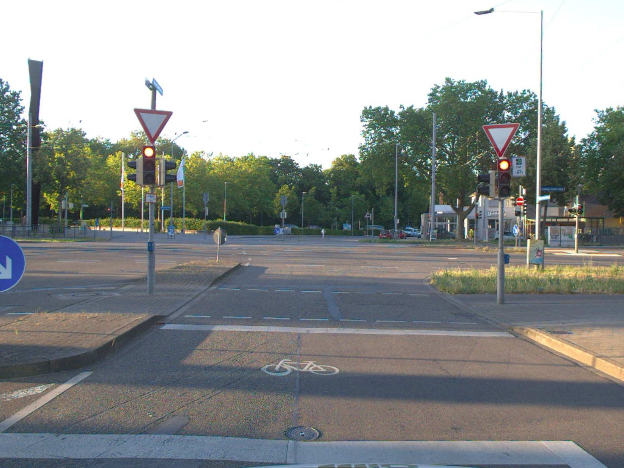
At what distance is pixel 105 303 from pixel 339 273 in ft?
33.9

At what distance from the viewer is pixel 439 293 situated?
16335 mm

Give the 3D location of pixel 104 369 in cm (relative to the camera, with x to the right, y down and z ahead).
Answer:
(-228, 143, 703)

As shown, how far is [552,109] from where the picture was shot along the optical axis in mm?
59516

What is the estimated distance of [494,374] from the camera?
7003mm

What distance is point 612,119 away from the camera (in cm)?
7087

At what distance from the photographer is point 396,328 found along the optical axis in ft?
34.2

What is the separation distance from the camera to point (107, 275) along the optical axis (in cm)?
1961

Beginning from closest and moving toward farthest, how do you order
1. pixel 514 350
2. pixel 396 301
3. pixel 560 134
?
pixel 514 350
pixel 396 301
pixel 560 134

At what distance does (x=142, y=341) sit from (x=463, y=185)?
2248 inches

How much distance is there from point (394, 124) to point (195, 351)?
197 feet

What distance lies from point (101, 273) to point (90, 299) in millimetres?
7064

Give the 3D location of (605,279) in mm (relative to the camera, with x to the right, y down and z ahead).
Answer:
(8924, 1307, 18865)

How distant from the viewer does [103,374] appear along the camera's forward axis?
22.2ft

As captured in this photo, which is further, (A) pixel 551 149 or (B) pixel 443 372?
(A) pixel 551 149

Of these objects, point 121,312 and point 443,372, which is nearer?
point 443,372

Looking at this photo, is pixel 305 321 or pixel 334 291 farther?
pixel 334 291

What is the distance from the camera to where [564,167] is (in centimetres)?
6893

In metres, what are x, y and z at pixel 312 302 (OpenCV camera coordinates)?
(0.02, 1.42, 13.82)

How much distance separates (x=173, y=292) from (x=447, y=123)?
52.0 metres

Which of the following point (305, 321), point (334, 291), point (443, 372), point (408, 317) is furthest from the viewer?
point (334, 291)

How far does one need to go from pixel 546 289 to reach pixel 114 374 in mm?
12619

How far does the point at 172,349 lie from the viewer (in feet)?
27.2
